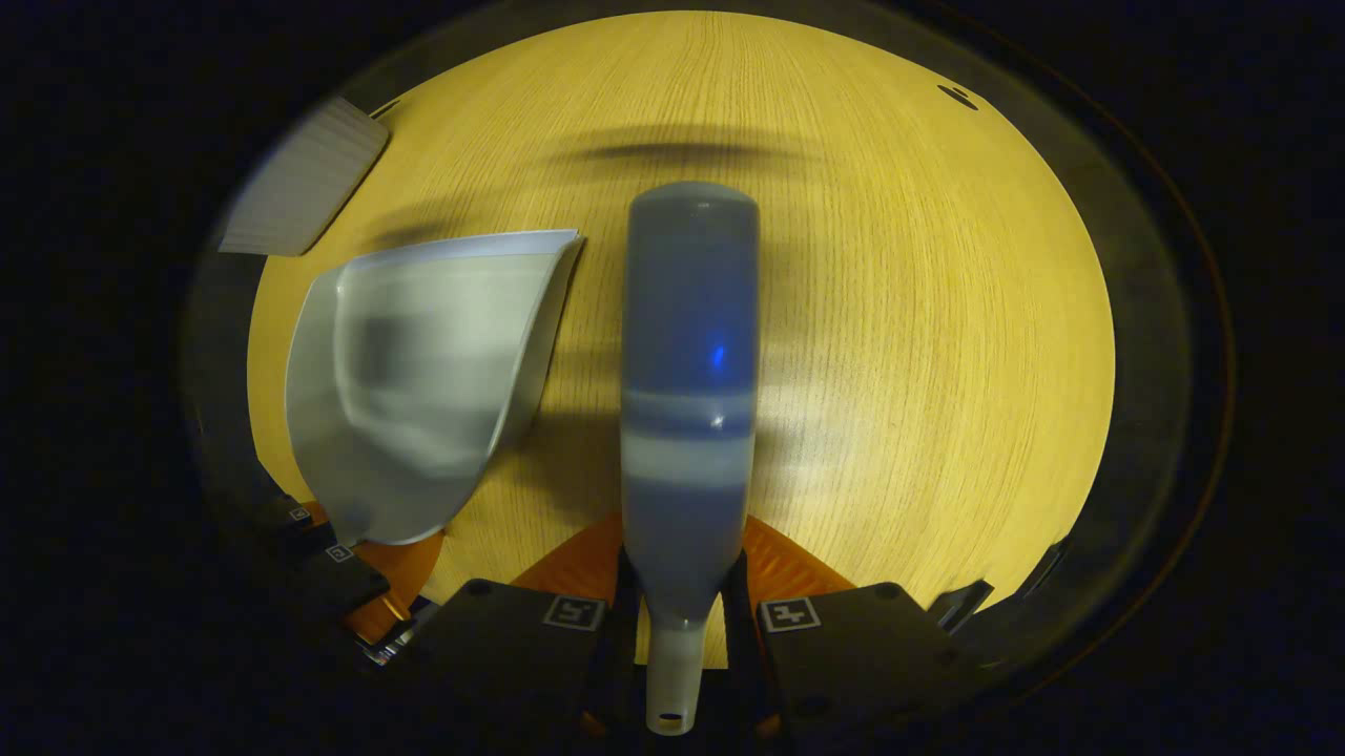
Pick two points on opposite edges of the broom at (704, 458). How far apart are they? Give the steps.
True size ≈ 3.4 cm
Opposite edges: (621, 458), (751, 459)
Apparent size = √((751 − 621)² + (459 − 458)²) = 130 px
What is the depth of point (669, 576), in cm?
8.7
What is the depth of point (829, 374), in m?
0.12
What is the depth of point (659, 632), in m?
0.09
